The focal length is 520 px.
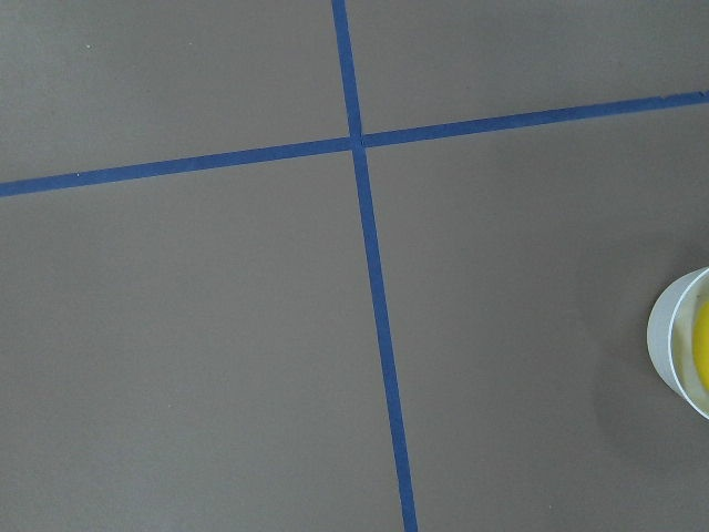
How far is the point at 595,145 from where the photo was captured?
1.272 ft

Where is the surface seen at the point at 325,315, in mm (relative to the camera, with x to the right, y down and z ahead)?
(-22, 34, 382)

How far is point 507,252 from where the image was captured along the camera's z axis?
38.6 cm

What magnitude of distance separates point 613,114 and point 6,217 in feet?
1.498

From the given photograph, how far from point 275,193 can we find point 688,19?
34.1cm

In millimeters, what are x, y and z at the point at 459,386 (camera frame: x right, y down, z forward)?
(78, 87, 385)

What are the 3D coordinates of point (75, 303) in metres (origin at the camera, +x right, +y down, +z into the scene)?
(-0.204, 0.025, 0.376)

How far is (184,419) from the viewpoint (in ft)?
1.242

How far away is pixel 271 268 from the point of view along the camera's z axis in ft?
1.249

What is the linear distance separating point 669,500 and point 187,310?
390 millimetres

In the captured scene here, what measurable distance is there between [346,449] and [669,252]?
0.285 metres

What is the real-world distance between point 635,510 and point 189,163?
1.389 ft

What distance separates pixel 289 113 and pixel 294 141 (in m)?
0.021

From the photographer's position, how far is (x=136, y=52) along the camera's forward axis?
0.378 meters

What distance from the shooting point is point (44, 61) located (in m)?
0.376

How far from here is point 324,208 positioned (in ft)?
1.253

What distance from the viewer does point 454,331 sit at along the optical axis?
385 millimetres

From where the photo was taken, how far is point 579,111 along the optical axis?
1.272ft
